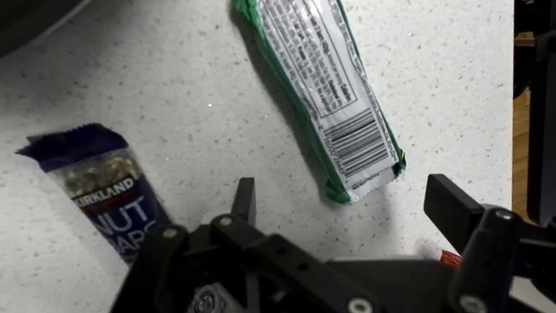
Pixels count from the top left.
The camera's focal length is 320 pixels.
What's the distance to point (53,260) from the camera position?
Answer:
About 18.2 centimeters.
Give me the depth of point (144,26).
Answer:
About 14.4 centimeters.
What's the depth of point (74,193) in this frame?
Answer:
About 15.0 centimeters.
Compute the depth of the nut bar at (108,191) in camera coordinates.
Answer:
About 15.0 centimeters.
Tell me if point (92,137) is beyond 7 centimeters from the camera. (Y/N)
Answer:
Y.
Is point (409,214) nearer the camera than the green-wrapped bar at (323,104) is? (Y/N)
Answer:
N.
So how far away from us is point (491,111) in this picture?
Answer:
About 19.5 centimeters.
